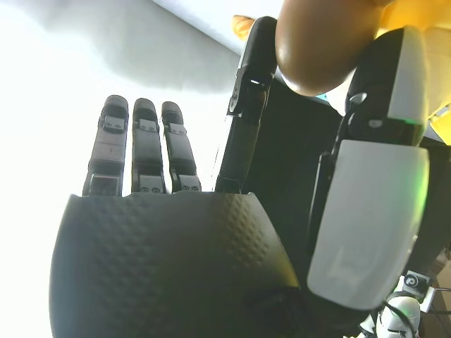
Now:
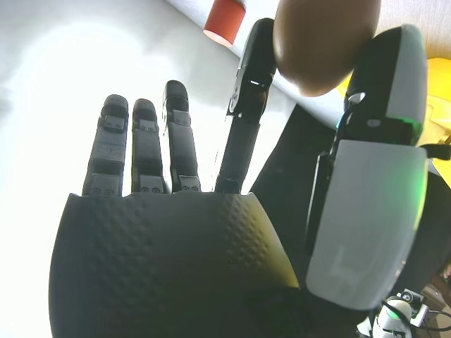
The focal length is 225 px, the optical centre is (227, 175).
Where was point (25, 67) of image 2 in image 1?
out of view
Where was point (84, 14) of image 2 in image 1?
out of view
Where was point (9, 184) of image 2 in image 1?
out of view
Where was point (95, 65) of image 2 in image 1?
[7, 59]
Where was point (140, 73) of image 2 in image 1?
[69, 63]
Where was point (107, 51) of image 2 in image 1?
[20, 40]
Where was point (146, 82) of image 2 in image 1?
[79, 72]
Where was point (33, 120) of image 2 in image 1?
out of view
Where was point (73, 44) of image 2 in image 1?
out of view
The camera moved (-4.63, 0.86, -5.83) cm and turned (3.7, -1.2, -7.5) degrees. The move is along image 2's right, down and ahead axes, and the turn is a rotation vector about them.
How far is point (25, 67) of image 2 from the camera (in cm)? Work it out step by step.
Same point in image 1: out of view, so can't triangulate
Depth ≈ 29.8 cm
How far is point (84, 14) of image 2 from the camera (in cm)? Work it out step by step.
Same point in image 1: out of view, so can't triangulate
Depth ≈ 32.2 cm
